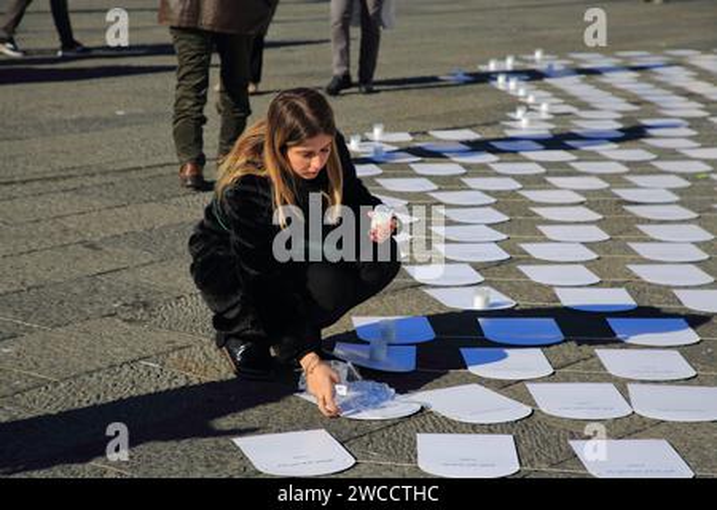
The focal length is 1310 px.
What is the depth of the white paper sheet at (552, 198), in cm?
663.7
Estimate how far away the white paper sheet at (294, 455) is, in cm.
343.9
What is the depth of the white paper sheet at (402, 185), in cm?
684.4
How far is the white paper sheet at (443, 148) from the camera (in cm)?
794.5
